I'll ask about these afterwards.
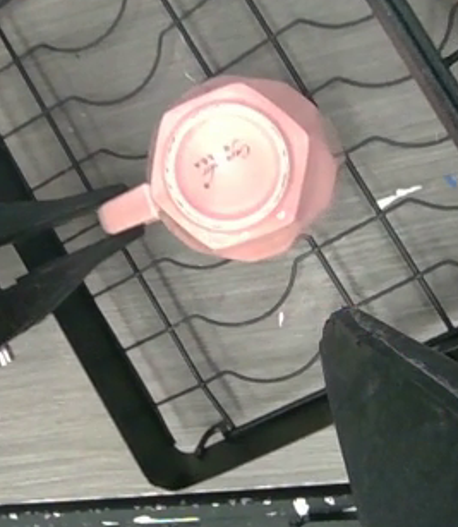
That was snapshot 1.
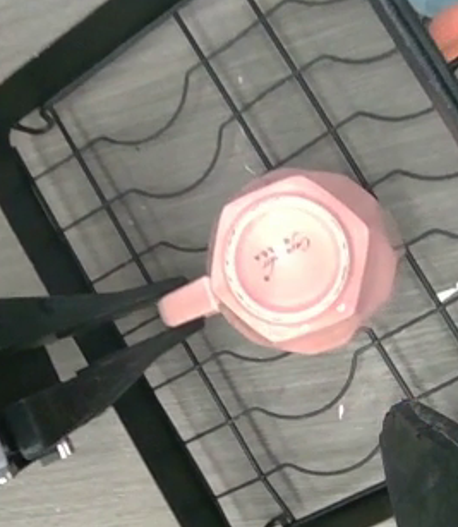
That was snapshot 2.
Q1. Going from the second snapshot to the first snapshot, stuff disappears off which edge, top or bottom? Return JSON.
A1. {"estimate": "top"}

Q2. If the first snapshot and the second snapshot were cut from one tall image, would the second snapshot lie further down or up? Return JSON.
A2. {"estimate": "up"}

